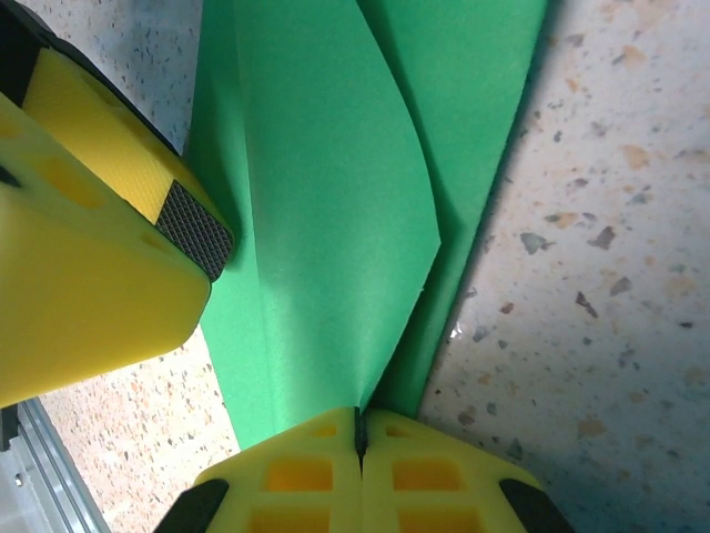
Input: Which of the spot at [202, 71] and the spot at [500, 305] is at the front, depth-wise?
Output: spot at [500, 305]
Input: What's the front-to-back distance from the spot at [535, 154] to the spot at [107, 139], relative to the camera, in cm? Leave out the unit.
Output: 3.7
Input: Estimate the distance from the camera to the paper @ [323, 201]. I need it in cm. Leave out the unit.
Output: 8.7
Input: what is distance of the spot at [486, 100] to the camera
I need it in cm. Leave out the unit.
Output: 6.7
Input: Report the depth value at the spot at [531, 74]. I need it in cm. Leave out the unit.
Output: 6.5
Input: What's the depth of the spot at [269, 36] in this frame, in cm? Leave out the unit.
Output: 8.9
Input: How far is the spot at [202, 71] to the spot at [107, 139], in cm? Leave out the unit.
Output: 3.1
